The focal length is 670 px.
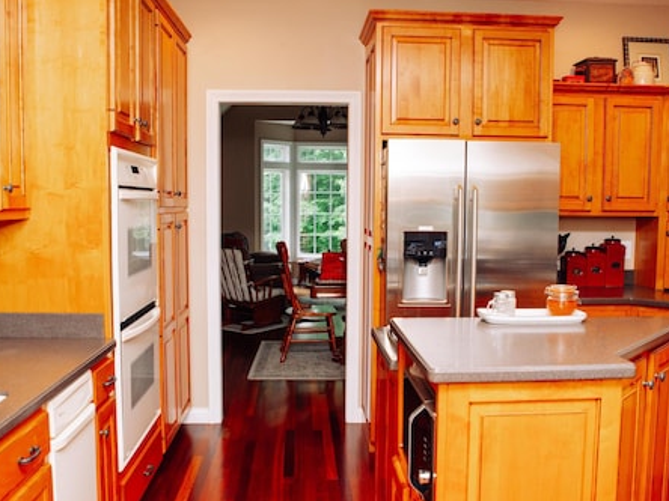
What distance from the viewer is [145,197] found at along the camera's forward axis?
120 inches

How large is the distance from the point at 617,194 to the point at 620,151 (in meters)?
0.27

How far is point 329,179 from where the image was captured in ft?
34.6

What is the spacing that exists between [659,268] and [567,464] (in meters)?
2.73

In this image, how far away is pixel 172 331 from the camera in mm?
3756

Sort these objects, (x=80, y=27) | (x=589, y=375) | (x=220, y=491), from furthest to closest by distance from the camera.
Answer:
(x=220, y=491) > (x=80, y=27) > (x=589, y=375)

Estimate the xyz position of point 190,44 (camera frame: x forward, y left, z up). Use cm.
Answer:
(418, 89, 128)

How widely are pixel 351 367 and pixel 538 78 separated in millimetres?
2093

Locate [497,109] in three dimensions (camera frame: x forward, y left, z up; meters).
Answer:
(3.73, -0.91, 0.79)

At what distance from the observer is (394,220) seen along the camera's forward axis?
357 centimetres

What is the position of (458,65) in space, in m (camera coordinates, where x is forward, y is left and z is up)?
(3.69, -0.68, 1.02)

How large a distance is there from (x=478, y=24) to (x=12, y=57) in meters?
2.37

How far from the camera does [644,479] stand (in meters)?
2.13

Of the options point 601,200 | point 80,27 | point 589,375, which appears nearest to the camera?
point 589,375

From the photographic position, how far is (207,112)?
421 centimetres

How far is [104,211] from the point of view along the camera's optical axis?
2.62 meters

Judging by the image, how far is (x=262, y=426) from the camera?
426 cm

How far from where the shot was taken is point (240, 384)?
5.19m

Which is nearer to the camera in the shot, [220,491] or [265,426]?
[220,491]

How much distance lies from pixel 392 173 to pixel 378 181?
251 mm

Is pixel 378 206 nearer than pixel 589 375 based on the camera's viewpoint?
No

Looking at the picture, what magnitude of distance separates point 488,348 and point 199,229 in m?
2.69

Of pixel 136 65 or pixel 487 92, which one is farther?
pixel 487 92
